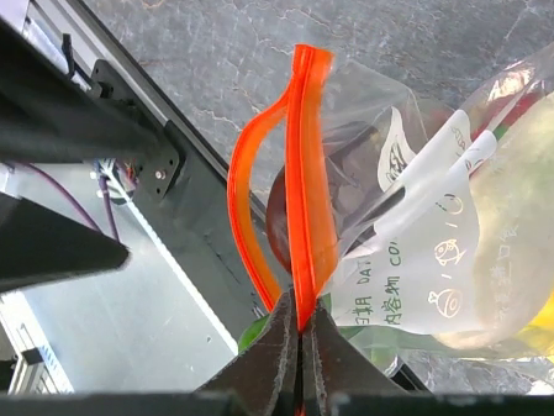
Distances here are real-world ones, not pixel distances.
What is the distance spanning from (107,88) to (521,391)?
1.770 ft

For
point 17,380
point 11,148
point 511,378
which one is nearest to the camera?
point 11,148

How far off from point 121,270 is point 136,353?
0.107 m

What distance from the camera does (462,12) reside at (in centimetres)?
32.6

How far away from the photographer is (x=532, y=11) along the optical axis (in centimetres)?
29.7

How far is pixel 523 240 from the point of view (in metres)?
0.198

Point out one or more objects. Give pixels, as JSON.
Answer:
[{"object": "zip-top bag", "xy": [434, 231]}, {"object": "zipper", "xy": [306, 164]}]

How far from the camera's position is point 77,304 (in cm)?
71.4

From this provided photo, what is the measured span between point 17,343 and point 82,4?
58.6cm

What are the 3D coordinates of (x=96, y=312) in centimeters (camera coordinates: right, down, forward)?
(-24.9, 14.7, 67.8)

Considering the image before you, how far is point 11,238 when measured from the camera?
0.227m

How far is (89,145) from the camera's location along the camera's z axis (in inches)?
7.07

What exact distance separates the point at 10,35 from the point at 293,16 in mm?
278

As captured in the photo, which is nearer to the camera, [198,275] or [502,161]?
[502,161]

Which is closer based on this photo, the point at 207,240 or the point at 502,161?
the point at 502,161

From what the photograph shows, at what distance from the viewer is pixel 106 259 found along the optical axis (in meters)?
0.245

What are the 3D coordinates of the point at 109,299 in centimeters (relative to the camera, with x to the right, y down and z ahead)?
(-22.3, 12.3, 65.2)

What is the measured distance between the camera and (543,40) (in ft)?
0.959
